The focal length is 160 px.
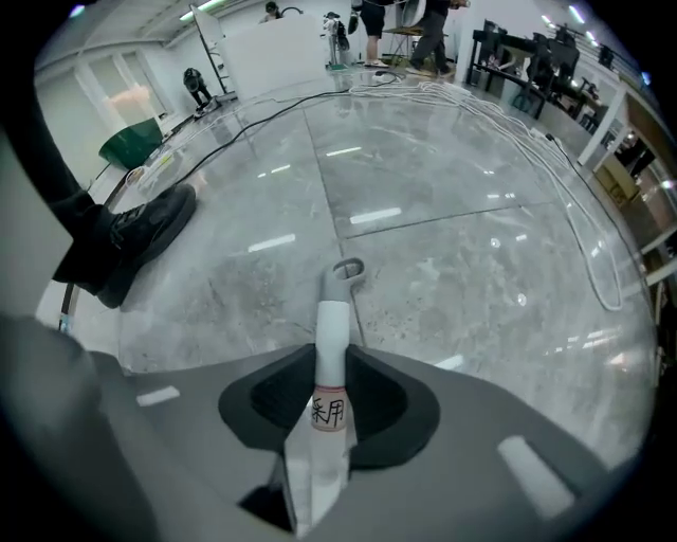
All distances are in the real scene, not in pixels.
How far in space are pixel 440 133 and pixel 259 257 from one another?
399mm

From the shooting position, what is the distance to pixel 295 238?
0.536ft

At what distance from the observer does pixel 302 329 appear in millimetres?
126

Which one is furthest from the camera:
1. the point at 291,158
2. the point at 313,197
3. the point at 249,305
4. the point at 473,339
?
the point at 291,158

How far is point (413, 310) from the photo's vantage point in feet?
0.399

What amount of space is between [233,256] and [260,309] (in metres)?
0.077

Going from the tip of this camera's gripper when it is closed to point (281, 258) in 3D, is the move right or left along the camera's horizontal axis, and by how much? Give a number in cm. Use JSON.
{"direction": "left", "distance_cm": 4.7}

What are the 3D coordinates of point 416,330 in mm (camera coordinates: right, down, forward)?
(65, 53, 115)

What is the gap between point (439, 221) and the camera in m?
0.150

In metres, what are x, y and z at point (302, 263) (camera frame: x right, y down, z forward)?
(-0.032, -0.002, 0.151)

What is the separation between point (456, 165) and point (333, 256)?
0.241m

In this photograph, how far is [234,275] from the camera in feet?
0.512

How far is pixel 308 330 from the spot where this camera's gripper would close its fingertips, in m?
0.025

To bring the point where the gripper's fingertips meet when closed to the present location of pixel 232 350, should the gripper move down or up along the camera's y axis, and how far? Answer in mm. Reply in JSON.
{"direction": "down", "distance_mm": 28}

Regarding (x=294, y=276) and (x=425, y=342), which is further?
(x=294, y=276)

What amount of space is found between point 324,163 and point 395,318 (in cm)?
22.5

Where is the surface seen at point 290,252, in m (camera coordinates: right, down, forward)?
(-0.046, -0.013, 0.157)

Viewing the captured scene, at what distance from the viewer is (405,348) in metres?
0.111

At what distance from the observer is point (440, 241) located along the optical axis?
0.141 m

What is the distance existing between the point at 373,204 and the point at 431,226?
2.60 inches

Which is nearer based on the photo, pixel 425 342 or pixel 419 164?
pixel 425 342

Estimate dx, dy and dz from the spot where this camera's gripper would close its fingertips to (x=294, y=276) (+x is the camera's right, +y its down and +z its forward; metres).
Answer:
(-0.031, -0.042, 0.039)

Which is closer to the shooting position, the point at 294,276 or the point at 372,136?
the point at 294,276

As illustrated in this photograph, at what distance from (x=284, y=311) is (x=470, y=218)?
22.3cm

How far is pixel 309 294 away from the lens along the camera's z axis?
137 mm

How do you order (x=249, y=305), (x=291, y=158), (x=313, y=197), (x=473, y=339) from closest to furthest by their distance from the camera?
(x=473, y=339), (x=249, y=305), (x=313, y=197), (x=291, y=158)

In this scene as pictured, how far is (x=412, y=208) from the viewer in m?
0.161
